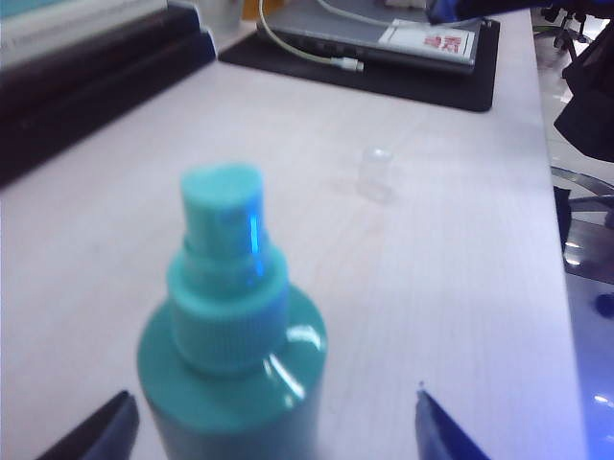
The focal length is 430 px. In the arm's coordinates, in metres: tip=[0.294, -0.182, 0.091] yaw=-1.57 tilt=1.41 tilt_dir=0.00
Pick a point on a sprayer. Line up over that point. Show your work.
Sprayer: at (230, 355)
Where the gripper would land: (272, 405)
Gap right in the image ≈ -0.007 m
Gap up in the image ≈ 0.003 m
Image right, in the arm's axes = (cos(yaw), sin(yaw)) = (cos(-1.57), sin(-1.57)) = (0.001, -1.000)
Image up, in the arm's axes = (-sin(yaw), cos(yaw)) = (1.000, 0.001)
Move = gap right * image right + gap up * image up = -0.007 * (0.001, -1.000) + 0.003 * (1.000, 0.001) = (0.003, 0.007) m
Target = tip + move = (0.294, -0.182) + (0.003, 0.007) = (0.297, -0.175) m
Distance to move = sqrt(0.003^2 + 0.007^2) = 0.008 m
Lined up before the move (within 0.02 m)? 0.008 < 0.02, so yes
